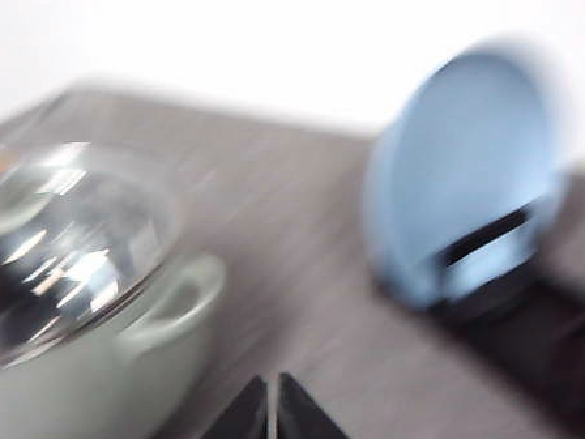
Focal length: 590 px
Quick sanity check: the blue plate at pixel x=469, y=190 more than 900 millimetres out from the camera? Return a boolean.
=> false
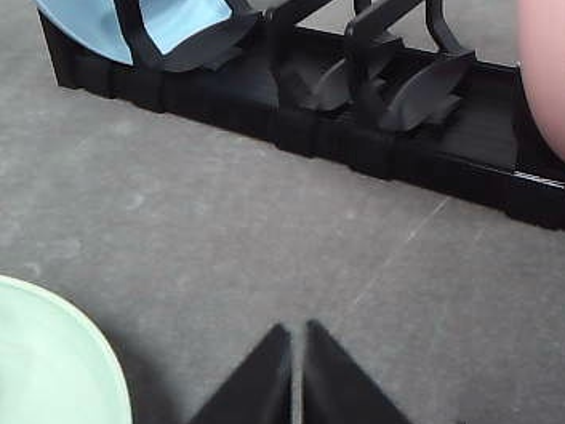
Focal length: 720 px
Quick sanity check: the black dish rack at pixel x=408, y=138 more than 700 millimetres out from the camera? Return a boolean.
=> false
